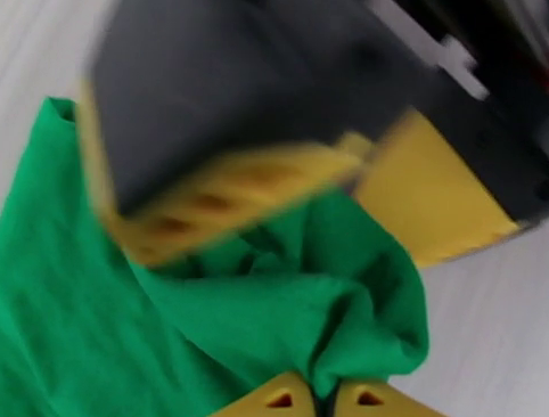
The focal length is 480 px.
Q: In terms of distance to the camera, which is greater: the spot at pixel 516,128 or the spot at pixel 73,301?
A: spot at pixel 73,301
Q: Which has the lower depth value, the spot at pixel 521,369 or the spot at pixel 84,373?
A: spot at pixel 521,369
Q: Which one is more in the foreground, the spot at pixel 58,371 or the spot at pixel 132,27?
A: spot at pixel 132,27
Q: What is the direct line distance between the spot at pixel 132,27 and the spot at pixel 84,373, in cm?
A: 16.7
